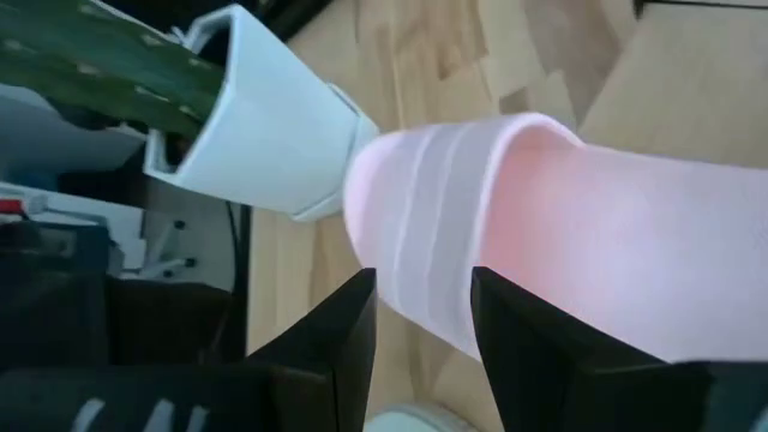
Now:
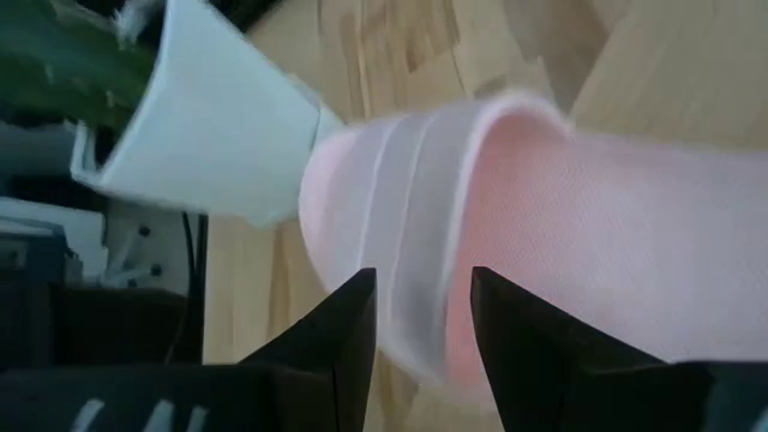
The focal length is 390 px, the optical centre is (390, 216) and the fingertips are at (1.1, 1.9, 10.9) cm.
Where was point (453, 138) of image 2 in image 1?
[479, 151]
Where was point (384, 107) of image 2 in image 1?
[416, 112]
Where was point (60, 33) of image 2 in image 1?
[147, 51]
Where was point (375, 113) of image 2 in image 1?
[408, 117]
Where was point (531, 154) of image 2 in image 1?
[549, 160]
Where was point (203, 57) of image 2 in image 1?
[264, 73]
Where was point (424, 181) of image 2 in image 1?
[453, 188]
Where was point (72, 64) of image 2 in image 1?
[156, 82]
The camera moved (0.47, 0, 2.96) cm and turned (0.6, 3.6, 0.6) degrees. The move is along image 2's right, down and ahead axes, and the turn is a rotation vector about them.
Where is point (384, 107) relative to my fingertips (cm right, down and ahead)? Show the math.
In image 1: (416, 112)
Lens distortion: small
Corrected for the turn = (416, 112) rotated by (-0.6, -3.6, -0.6) degrees = (390, 116)
Disparity in y = 116 - 107 = 9 px, too small to triangulate
Estimated depth ≈ 28.3 cm
Right of the camera = (x - centre x) * depth / focal length = (384 - 390) * 28.3 / 390 = -0.4 cm
Down from the camera = (y - centre y) * depth / focal length = (107 - 216) * 28.3 / 390 = -7.9 cm
From the fingertips = (right, down, depth) - fingertips = (-0.4, -7.9, 28.3) - (1.1, 1.9, 10.9) = (-1.5, -9.8, 17.4) cm
If I closed now, would that point be between the fingertips? no
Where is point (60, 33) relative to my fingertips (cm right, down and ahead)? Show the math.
In image 1: (147, 51)
Lens distortion: small
Corrected for the turn = (147, 51) rotated by (-0.6, -3.6, -0.6) degrees = (111, 52)
Disparity in x = 111 - 60 = 51 px
Pixels from centre = 111 - 390 = -279 px
Depth = (focal length * move right - pixels from centre * move ahead) / disparity = (390 * 0.47 - (-279) * 2.96) / 51 = (183.3 - (-825.84)) / 51 = 1009.14 / 51 = 19.8 cm
Right of the camera ≈ -17.0 cm
Down from the camera ≈ -9.4 cm
From the fingertips = (right, down, depth) - fingertips = (-17.0, -9.4, 19.8) - (1.1, 1.9, 10.9) = (-18.1, -11.3, 8.9) cm
If I closed now, would that point be between the fingertips? no
